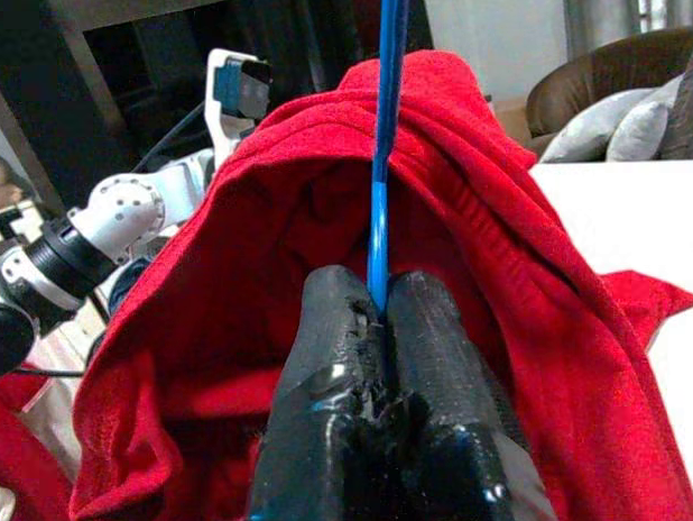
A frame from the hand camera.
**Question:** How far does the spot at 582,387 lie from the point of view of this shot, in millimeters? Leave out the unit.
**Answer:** 131

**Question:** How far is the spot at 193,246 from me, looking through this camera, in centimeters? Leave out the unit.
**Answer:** 14.4

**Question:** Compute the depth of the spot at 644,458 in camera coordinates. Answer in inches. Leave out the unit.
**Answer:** 4.8

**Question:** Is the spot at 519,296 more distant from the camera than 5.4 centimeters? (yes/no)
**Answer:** yes

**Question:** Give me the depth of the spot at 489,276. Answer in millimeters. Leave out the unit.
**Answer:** 133

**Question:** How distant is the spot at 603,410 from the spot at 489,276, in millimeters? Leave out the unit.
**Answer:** 49

